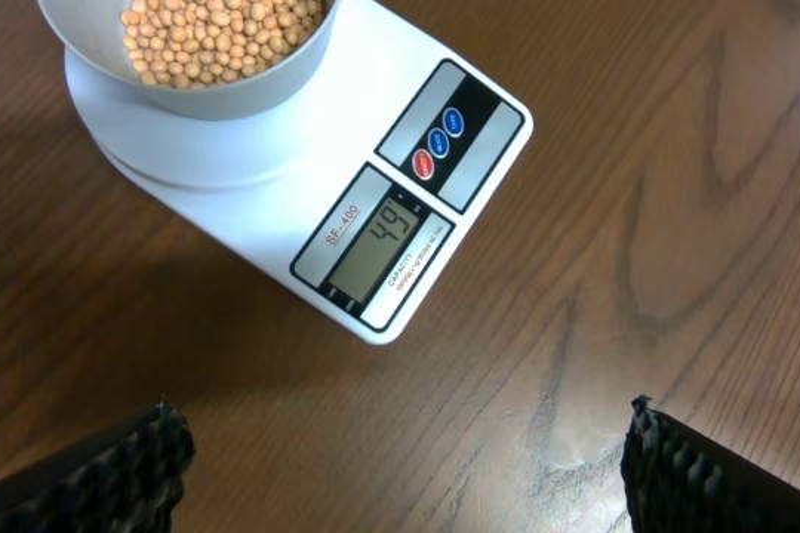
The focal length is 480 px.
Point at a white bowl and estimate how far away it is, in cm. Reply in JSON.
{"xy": [86, 24], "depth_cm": 18.8}
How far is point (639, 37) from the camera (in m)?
0.293
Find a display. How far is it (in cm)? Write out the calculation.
Pixel: (385, 236)
Edge pixels: (345, 292), (405, 209)
Apparent span = √((405 - 345)² + (292 - 209)²) = 102 px
Physical span ≈ 5.1 cm
Distance = focal length · physical span / apparent span = 480 · 5.1 / 102 = 24.0 cm
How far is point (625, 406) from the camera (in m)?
0.248
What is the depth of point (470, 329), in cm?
24.9
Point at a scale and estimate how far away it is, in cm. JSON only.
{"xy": [340, 184], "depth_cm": 23.6}
